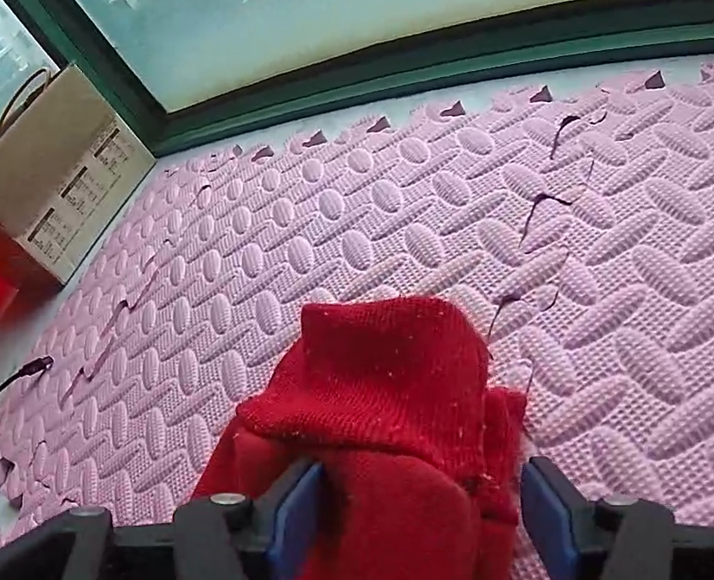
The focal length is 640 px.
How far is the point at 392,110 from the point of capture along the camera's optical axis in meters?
0.413

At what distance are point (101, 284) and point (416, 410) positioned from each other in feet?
1.302

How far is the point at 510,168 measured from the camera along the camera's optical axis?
0.289 metres

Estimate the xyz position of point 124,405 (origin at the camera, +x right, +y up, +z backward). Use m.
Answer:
(-0.131, -0.063, -0.340)

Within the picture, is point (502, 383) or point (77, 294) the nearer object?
point (502, 383)

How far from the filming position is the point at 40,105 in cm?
53.2

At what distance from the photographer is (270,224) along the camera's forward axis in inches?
14.81

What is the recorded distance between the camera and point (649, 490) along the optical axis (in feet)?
0.524

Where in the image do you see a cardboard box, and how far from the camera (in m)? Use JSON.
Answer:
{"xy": [51, 188], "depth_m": 0.547}

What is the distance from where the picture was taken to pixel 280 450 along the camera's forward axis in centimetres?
15.2

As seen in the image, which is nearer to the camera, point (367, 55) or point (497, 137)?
point (497, 137)

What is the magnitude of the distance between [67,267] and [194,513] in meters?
0.535

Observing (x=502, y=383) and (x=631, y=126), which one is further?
(x=631, y=126)

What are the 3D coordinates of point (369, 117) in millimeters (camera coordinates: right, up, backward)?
(7, 113, -410)

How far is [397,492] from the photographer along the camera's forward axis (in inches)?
4.95

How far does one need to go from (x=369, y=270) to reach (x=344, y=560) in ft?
0.594

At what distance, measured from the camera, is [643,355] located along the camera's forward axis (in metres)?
0.189

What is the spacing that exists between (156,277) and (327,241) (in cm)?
15.3
